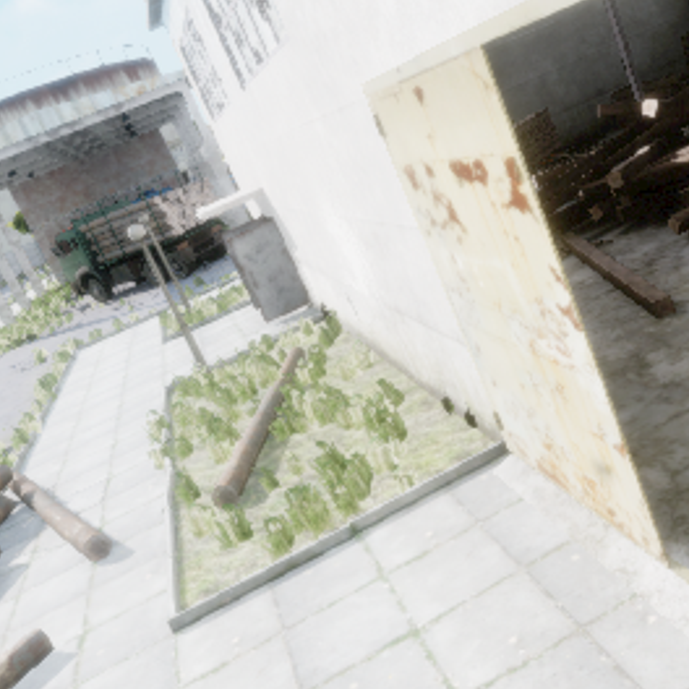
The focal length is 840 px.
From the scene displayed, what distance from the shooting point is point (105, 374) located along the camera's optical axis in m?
23.0

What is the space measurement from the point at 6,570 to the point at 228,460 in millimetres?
3296

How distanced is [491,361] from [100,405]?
45.1 ft

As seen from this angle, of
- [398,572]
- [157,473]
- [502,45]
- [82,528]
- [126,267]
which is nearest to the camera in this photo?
[398,572]

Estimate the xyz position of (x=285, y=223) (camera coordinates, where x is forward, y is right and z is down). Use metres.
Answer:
(17.98, -1.17, -2.63)

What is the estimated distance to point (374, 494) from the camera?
9325mm

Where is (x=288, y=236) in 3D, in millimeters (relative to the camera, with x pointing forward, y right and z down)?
(18601, -1156, -2427)

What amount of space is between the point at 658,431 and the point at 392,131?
3.75 meters

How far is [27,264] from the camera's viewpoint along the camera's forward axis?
58.3 meters

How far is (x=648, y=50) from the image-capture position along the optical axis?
26293 millimetres

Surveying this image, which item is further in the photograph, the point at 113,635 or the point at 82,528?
the point at 82,528

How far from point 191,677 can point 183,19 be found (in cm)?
1505

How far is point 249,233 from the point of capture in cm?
1960

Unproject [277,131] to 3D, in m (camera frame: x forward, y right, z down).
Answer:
(13.53, -1.01, -3.45)

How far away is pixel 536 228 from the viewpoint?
17.6 ft

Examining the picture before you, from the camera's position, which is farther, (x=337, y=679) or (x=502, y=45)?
(x=502, y=45)

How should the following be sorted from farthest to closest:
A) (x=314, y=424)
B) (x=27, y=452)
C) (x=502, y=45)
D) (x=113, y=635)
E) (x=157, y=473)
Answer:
(x=502, y=45) → (x=27, y=452) → (x=157, y=473) → (x=314, y=424) → (x=113, y=635)

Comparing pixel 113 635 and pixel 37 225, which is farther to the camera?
pixel 37 225

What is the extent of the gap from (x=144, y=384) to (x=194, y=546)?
10122 millimetres

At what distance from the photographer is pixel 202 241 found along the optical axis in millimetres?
36978

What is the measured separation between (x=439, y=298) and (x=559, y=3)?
16.2ft

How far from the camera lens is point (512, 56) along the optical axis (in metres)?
25.4

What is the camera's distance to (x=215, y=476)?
12.1 m
